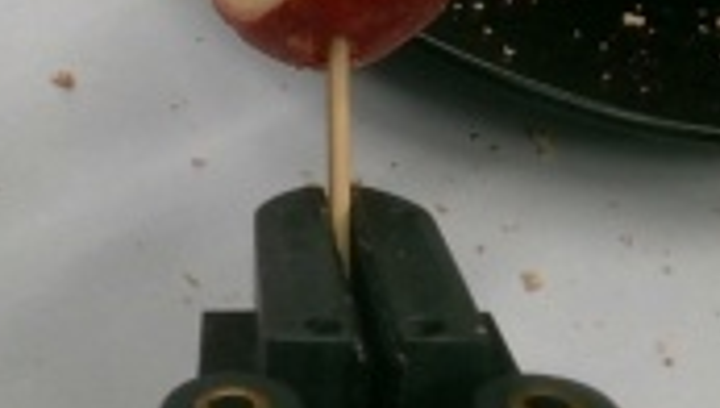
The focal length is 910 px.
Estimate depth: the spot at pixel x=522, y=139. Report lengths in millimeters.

That's 193 millimeters.

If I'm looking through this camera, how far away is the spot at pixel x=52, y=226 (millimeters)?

Looks like 151 millimeters.

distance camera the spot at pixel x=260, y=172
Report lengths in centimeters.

It's 17.0 centimeters away.

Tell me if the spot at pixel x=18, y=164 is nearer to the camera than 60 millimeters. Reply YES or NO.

NO.

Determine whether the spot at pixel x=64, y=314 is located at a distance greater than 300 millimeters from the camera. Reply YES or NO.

NO.

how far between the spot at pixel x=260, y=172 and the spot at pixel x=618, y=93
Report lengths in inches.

That's roughly 2.7 inches.

